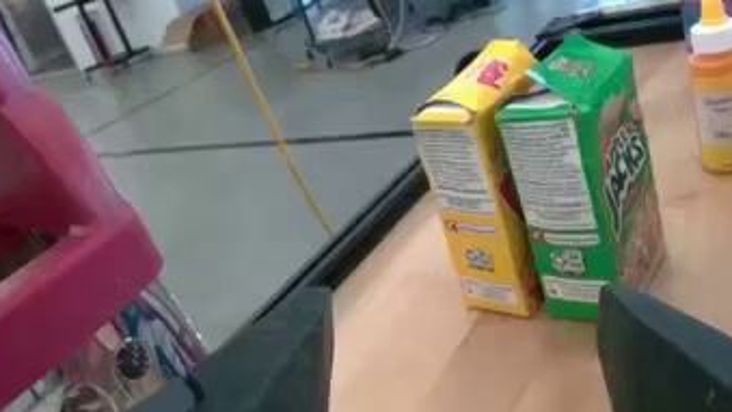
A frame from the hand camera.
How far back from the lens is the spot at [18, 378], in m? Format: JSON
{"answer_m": 0.115}
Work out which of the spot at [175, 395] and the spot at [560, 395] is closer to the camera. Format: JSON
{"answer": "spot at [175, 395]"}
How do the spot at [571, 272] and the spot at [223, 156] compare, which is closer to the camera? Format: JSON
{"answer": "spot at [571, 272]"}
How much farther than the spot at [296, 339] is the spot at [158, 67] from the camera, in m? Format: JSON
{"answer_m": 6.220}
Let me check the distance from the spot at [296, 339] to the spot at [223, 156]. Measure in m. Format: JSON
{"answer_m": 3.887}
